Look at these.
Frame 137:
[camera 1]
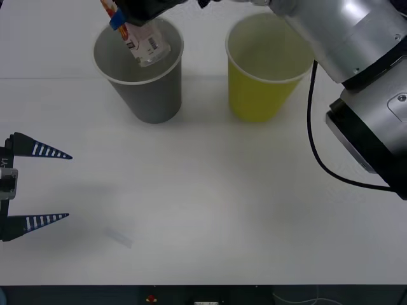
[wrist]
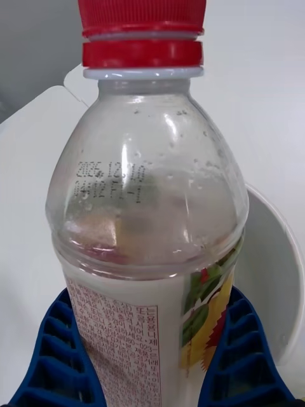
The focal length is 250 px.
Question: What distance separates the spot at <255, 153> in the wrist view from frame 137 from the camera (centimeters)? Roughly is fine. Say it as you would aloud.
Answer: Forty-nine centimetres.

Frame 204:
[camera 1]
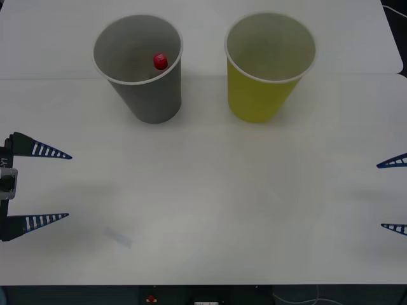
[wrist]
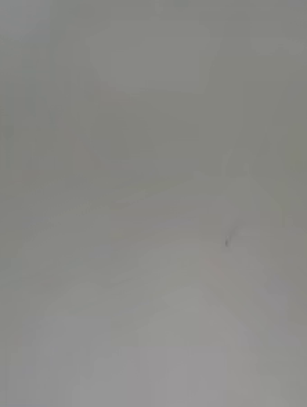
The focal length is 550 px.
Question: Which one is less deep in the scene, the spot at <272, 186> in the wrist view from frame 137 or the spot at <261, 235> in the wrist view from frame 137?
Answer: The spot at <261, 235> in the wrist view from frame 137.

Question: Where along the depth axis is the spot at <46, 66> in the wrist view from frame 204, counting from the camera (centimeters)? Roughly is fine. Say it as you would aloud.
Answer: Forty-six centimetres.

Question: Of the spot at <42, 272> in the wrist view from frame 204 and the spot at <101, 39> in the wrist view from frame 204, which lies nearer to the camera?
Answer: The spot at <42, 272> in the wrist view from frame 204.

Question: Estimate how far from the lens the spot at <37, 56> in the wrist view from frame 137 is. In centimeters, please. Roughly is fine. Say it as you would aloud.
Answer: Eighty-eight centimetres.

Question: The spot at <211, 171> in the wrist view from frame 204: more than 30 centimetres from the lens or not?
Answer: Yes.

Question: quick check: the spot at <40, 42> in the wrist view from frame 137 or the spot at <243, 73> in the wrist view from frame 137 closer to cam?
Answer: The spot at <243, 73> in the wrist view from frame 137.

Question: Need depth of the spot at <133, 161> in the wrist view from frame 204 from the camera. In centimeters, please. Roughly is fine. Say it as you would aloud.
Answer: Forty-two centimetres.

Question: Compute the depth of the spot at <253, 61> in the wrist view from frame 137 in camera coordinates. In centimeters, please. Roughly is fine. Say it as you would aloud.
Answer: Fifty-eight centimetres.

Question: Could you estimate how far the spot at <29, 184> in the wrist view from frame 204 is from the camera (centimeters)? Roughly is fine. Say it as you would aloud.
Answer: Forty-one centimetres.

